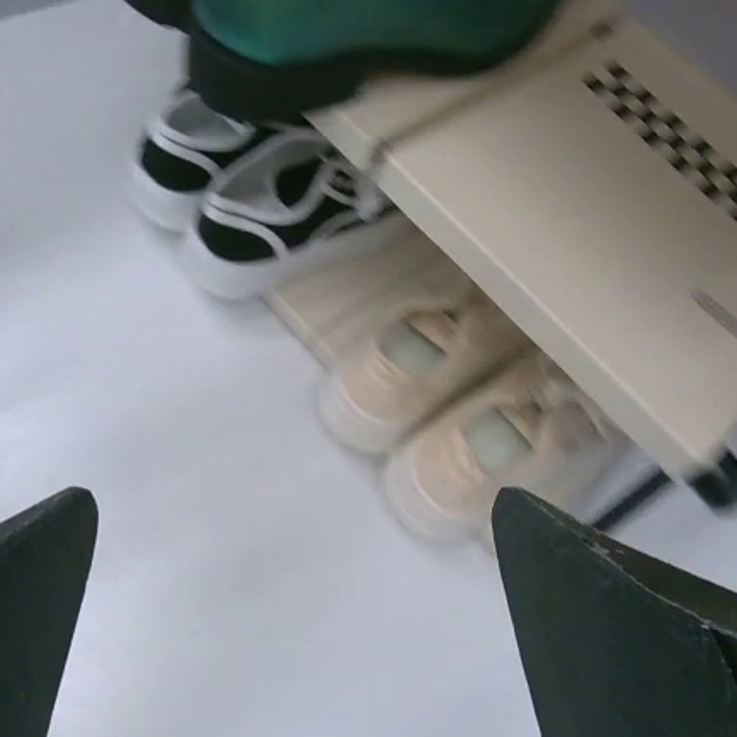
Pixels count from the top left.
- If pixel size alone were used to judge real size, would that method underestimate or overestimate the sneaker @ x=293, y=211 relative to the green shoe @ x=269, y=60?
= underestimate
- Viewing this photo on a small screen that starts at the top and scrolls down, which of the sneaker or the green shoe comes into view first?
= the green shoe
